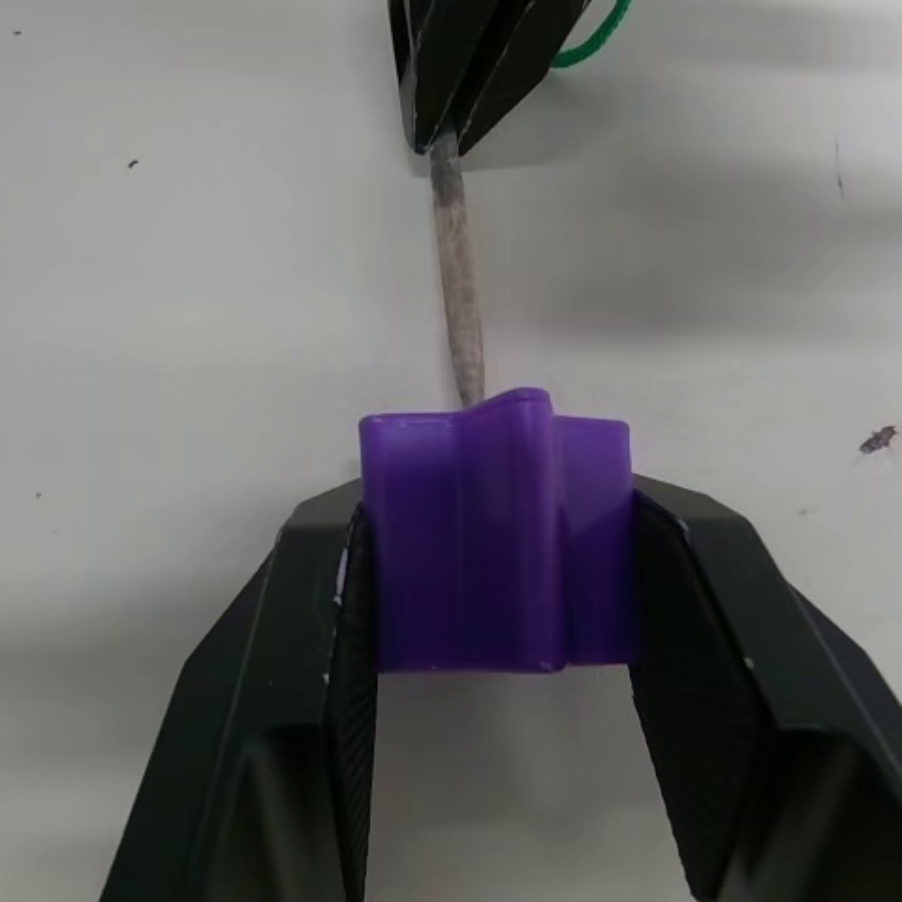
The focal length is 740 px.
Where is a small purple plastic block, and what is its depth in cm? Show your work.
Position in the image: (495, 498)
Edges: (492, 398), (507, 670)
Size in pixels = √((507 − 492)² + (670 − 398)²) = 272 px
Actual size ≈ 3.0 cm
Depth = focal length × actual size ÷ size in pixels = 740 × 3.0 ÷ 272 = 8.2 cm
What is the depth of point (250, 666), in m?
0.063
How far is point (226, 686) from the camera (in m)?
0.062
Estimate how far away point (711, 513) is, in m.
0.078
